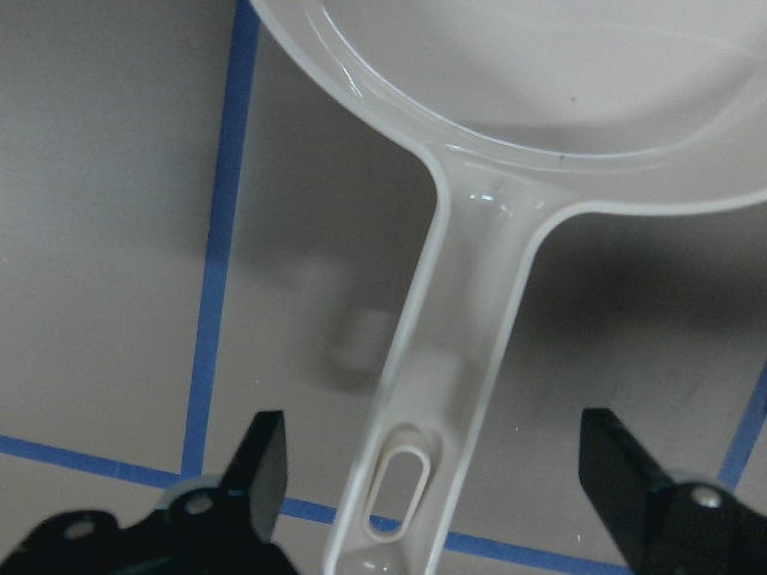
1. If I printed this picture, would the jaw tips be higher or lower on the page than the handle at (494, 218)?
lower
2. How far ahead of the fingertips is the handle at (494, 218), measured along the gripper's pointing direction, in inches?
around 1.1 in
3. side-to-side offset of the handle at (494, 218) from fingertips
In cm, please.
1.9 cm to the right
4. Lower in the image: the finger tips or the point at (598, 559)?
the point at (598, 559)
